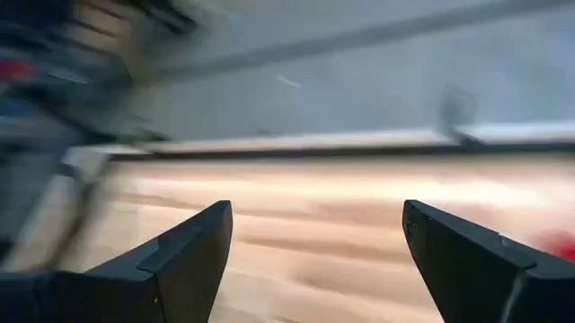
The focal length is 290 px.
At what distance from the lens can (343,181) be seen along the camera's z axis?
1.484 ft

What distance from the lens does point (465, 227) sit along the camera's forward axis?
0.080 meters

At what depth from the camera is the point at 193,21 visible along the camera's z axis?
3.002m

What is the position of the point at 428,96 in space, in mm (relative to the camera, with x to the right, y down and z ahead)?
(694, -342, 1492)

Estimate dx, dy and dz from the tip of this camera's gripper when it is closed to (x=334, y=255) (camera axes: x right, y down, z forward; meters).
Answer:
(0.047, 0.109, 0.291)

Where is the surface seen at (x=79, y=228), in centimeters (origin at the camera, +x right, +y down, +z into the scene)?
(-52.7, 16.2, 71.2)

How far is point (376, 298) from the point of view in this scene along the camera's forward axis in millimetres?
352

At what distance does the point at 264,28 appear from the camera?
2563 millimetres

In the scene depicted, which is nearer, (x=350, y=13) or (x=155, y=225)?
(x=155, y=225)

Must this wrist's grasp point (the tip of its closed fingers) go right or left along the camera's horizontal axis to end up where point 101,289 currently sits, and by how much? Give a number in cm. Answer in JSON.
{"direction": "left", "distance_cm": 4.0}

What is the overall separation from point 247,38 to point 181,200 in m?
2.349

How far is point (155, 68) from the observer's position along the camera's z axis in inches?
124.11

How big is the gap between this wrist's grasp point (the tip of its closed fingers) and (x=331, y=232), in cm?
32.4

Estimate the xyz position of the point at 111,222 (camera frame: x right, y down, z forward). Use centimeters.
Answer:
(-41.7, 13.8, 66.6)

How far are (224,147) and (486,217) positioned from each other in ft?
1.557

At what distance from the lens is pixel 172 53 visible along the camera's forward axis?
3145 millimetres

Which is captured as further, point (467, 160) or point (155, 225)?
point (155, 225)

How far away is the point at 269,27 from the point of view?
8.305 ft

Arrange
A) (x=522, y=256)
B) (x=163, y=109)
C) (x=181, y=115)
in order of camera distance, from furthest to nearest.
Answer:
(x=163, y=109) > (x=181, y=115) > (x=522, y=256)

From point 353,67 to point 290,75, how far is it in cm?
46.9

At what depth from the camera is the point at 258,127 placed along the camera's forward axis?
194.8cm

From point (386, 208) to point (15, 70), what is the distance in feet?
9.724

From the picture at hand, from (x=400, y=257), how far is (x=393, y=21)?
1.883 meters

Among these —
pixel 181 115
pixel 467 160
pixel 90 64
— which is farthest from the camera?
pixel 90 64

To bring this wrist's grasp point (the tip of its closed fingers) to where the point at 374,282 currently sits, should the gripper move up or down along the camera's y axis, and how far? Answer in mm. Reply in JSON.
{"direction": "down", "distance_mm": 130}

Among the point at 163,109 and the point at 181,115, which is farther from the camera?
the point at 163,109

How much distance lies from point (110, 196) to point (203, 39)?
105.99 inches
